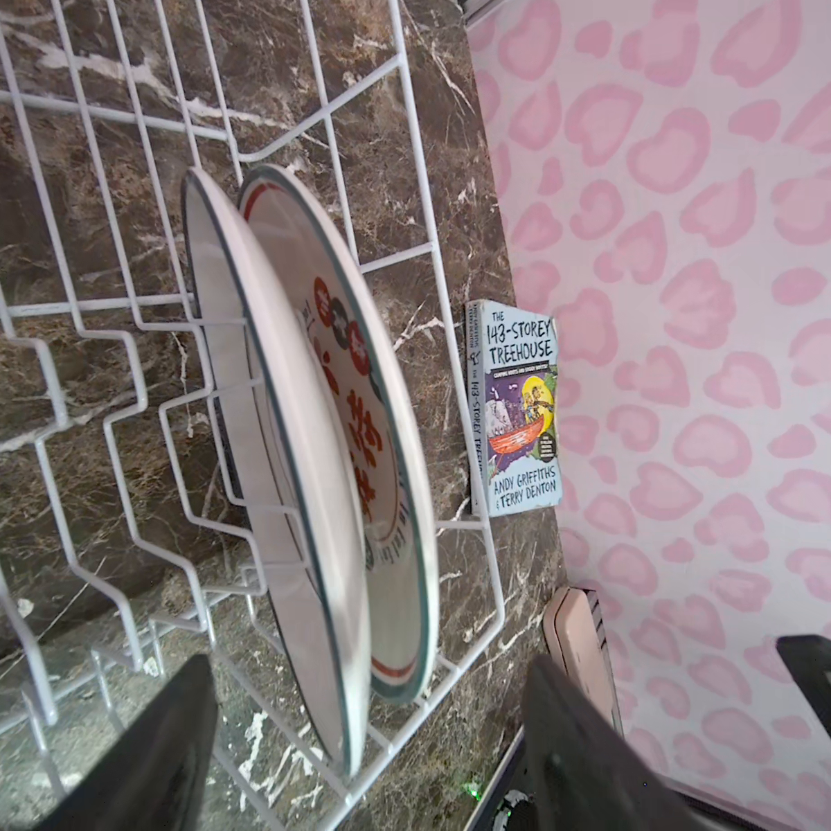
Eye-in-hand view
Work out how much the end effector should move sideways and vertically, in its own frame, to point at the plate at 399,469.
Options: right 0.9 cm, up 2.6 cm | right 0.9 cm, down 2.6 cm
right 0.9 cm, up 2.6 cm
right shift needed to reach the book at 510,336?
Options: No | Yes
Yes
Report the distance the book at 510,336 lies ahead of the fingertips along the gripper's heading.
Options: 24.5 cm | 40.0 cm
40.0 cm
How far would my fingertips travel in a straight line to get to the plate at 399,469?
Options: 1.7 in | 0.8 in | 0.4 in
1.7 in
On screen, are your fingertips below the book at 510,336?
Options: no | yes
yes
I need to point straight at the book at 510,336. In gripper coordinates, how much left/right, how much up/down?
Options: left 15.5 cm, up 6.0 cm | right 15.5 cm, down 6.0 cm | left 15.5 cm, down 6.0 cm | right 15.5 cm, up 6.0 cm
right 15.5 cm, down 6.0 cm
